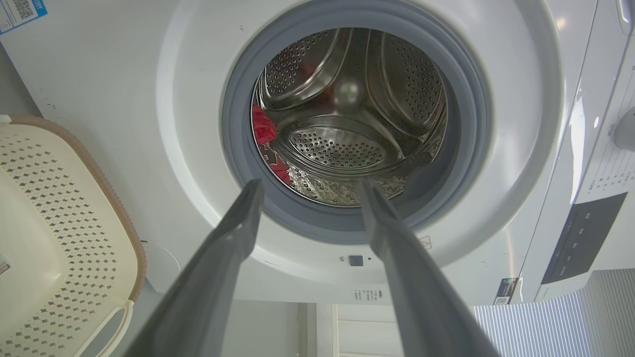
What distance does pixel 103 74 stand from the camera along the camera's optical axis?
12.41 inches

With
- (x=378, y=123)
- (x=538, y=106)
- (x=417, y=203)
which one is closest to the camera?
(x=538, y=106)

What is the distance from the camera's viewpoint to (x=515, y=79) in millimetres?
265

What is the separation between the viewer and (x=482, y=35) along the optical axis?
253 millimetres

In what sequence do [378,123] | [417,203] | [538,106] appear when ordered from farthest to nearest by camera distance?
[378,123], [417,203], [538,106]

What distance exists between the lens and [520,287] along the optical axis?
38.1 centimetres

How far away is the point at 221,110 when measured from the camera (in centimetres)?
33.7

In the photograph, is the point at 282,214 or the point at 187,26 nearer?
the point at 187,26

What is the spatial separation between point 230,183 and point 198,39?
0.673ft

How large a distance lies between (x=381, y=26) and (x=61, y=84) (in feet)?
1.453

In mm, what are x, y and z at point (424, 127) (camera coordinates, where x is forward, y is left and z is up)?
(663, -295, 122)

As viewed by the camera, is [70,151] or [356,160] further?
[356,160]

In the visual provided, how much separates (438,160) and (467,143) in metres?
0.060

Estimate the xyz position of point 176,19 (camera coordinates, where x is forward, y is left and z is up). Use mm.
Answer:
(275, 160, 177)

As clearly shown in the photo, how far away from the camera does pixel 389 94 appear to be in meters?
0.647

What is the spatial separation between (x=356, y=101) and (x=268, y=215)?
0.431 m

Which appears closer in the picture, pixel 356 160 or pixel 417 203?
pixel 417 203

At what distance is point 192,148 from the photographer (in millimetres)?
370

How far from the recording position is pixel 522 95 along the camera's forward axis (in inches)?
10.67

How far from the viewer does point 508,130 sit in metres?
0.290

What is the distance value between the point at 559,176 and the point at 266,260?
443mm

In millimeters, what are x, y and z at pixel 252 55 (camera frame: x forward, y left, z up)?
(290, 76, 140)

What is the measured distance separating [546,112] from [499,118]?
0.047m
